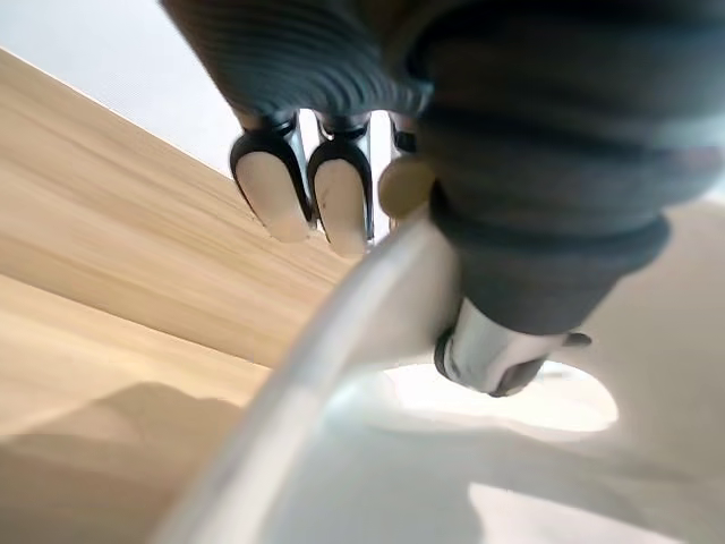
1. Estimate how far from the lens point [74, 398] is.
4 in.
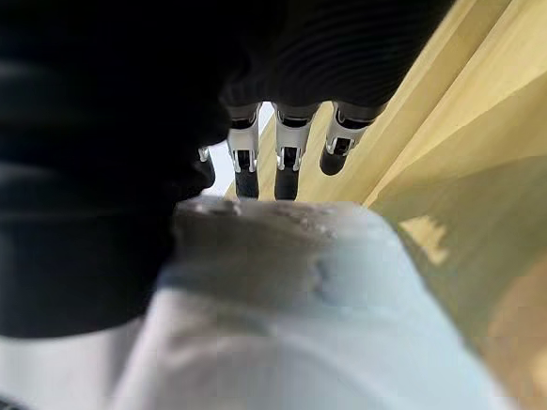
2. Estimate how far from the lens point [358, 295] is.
3 in.
